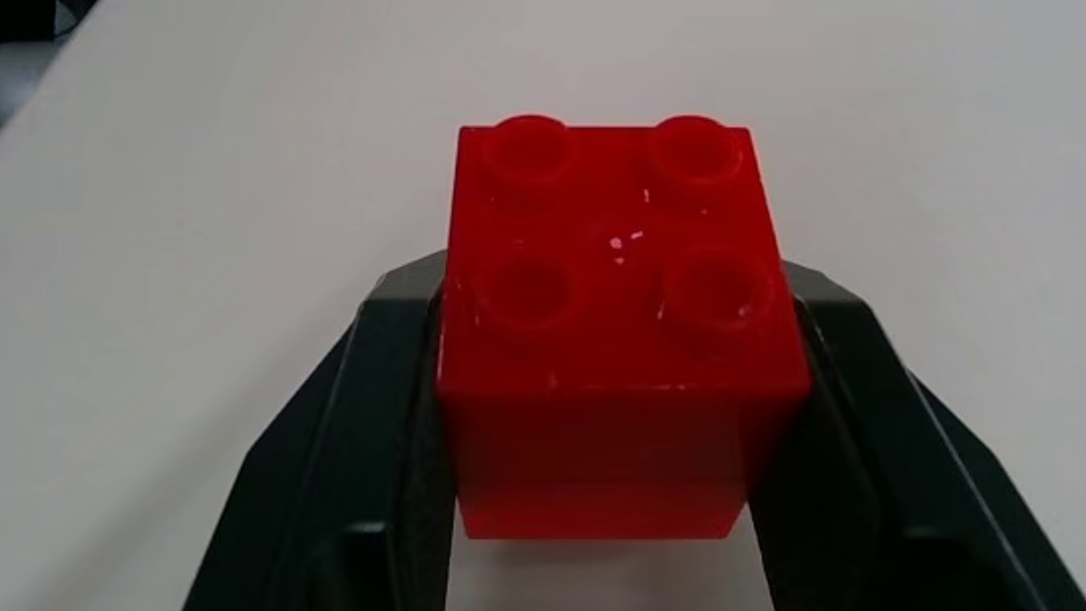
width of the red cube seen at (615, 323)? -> Approximately 0.031 meters.
